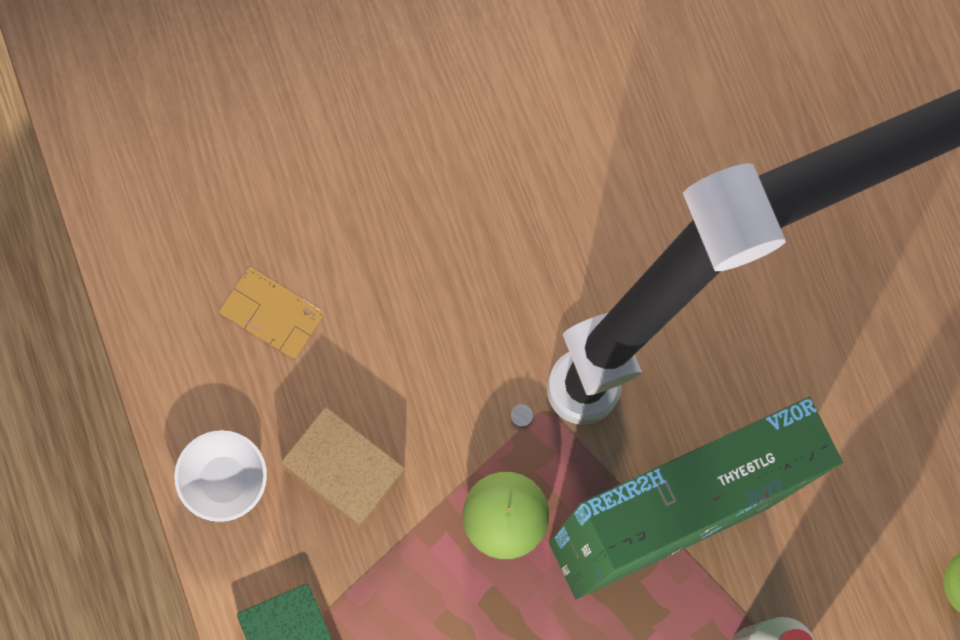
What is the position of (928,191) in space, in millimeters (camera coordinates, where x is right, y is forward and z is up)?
(442, 1875, 127)

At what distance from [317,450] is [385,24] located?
1.441 feet

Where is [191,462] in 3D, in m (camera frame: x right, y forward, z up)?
(-0.268, 1.769, -0.132)

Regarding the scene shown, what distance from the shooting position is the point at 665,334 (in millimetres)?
1831

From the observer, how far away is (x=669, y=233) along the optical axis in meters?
1.853

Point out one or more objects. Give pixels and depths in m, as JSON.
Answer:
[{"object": "card", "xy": [271, 312], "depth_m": 1.816}, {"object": "box", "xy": [693, 497], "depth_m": 1.485}]

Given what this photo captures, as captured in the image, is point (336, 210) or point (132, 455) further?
point (132, 455)

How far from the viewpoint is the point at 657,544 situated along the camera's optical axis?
1.475 m

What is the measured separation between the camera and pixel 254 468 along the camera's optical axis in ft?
5.815

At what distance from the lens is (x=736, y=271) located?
1.848m

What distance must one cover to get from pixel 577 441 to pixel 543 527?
0.110m

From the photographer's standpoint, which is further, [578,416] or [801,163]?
[578,416]

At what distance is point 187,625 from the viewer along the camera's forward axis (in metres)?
2.564

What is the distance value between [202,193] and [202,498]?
0.297 m

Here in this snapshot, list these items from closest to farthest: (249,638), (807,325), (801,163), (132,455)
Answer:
1. (801,163)
2. (249,638)
3. (807,325)
4. (132,455)

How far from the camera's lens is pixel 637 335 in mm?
1511

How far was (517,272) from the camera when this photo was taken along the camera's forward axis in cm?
183.7

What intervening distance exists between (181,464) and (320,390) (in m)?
0.149
